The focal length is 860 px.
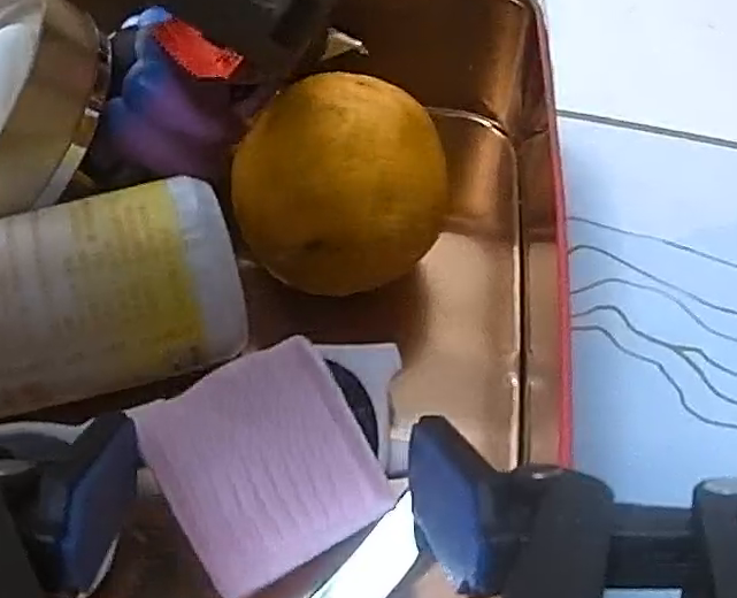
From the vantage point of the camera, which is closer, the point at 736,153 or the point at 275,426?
the point at 275,426

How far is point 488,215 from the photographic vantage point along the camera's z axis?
248 millimetres

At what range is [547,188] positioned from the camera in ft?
0.62

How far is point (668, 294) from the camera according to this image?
245 millimetres

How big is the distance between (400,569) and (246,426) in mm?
48

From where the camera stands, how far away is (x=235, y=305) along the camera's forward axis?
7.26 inches

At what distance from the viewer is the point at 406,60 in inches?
9.75

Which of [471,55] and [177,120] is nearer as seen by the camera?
[177,120]

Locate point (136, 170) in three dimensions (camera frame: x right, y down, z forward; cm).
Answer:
(-5.9, -3.2, 21.1)

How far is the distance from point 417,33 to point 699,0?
0.17 meters

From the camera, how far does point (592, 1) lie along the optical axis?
33.0 cm

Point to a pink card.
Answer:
(266, 478)

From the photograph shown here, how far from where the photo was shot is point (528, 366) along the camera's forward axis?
0.20 m

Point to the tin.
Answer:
[543,254]

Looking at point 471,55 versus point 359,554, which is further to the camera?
point 471,55

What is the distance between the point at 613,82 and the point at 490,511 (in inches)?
9.40

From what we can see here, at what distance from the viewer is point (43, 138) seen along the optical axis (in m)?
0.19

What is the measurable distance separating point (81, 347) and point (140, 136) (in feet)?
0.20

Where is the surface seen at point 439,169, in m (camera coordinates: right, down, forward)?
(0.017, -0.031, 0.205)
